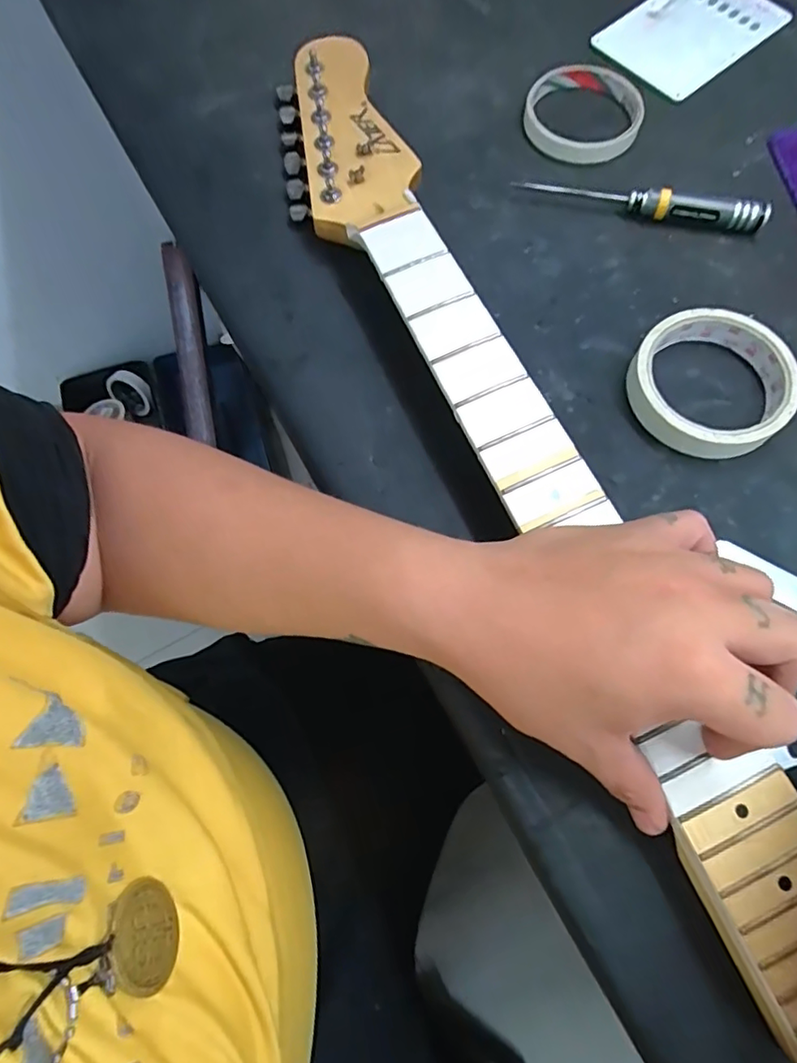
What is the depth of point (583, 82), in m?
0.403
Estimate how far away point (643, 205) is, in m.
0.375
